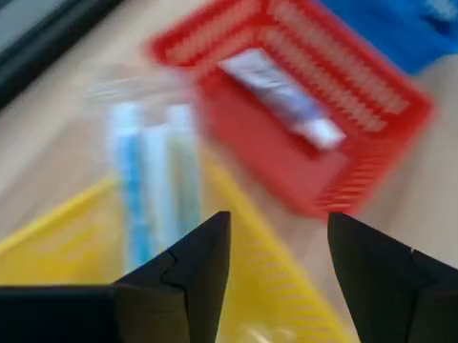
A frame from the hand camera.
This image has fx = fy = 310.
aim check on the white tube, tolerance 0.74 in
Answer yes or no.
no
